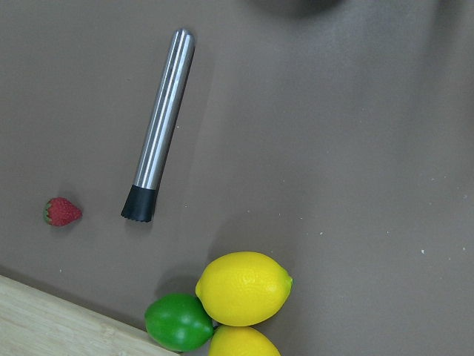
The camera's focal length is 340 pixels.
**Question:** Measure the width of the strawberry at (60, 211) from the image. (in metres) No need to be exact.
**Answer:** 0.03 m

